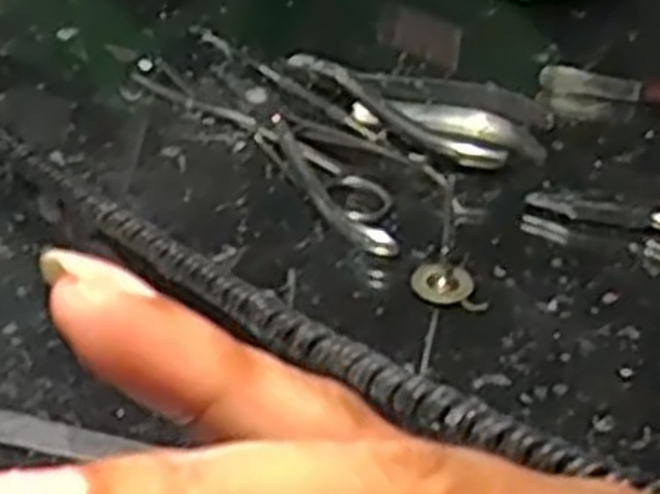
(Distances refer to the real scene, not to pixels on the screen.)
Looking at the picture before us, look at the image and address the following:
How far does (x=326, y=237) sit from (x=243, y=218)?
35 millimetres

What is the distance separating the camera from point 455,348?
0.38 meters

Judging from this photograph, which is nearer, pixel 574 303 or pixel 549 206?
pixel 574 303

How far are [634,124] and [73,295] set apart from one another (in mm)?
409

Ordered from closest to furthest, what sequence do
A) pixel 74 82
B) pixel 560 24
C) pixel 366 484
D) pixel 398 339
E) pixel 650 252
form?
pixel 366 484
pixel 398 339
pixel 650 252
pixel 74 82
pixel 560 24

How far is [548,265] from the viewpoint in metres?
0.42

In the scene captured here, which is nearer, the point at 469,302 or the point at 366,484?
the point at 366,484

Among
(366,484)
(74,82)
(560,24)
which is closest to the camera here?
(366,484)

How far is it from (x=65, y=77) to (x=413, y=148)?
0.17 metres

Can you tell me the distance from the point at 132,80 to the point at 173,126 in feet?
0.13

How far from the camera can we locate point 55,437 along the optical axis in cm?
33.6

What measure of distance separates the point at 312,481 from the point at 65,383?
251 millimetres

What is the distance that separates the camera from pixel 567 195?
45.1 centimetres

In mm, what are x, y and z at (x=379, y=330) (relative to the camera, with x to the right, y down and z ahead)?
(17, 29, 389)

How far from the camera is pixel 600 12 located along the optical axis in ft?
1.96

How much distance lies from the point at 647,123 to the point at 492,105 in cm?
7.4

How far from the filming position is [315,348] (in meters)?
0.31

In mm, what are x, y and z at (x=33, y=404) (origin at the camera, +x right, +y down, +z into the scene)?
(-92, 49, 351)

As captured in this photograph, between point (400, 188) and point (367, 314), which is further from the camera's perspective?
point (400, 188)

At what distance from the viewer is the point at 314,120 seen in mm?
473

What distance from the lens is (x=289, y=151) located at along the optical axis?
45.4cm

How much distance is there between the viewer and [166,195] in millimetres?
442

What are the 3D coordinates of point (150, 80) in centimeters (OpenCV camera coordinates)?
(-8.1, -7.5, 50.3)
